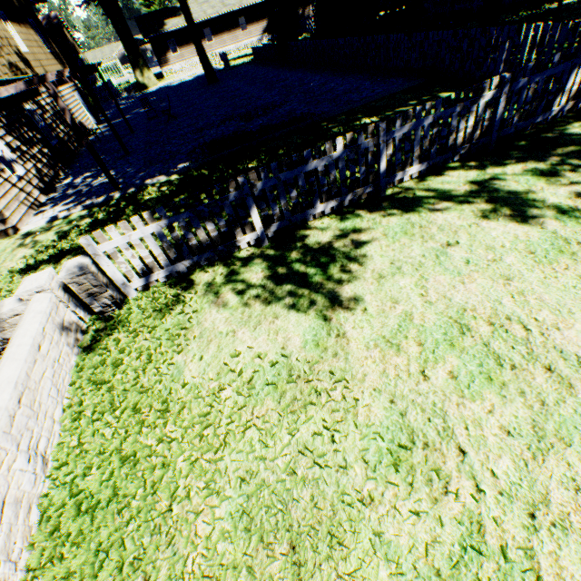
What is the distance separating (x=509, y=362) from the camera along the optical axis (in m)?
2.91

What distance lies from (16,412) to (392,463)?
387 centimetres

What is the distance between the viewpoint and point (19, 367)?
11.1 feet

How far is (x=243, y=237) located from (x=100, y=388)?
123 inches

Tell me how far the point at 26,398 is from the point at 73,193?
10.1 metres

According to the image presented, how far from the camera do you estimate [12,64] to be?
13.5 m

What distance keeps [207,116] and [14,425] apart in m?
15.9

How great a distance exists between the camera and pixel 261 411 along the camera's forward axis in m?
3.14

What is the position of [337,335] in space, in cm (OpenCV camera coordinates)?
(58, 56, 362)

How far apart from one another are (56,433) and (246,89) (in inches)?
808

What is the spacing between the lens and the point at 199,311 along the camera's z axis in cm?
452

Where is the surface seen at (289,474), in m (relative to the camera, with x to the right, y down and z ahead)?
(-0.01, 1.69, 2.66)

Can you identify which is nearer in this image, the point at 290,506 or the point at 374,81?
the point at 290,506

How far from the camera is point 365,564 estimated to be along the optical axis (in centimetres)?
214

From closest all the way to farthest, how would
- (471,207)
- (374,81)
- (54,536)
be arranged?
(54,536)
(471,207)
(374,81)

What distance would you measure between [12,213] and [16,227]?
482mm

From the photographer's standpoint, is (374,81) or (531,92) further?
(374,81)

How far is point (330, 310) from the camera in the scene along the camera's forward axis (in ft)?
12.9

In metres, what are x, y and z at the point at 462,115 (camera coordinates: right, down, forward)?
(3.15, -3.20, 5.32)

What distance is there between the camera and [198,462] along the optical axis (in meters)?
2.92

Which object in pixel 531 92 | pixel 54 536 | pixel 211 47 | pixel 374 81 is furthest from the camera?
pixel 211 47

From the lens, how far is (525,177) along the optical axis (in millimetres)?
5035

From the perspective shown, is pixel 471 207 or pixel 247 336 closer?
pixel 247 336
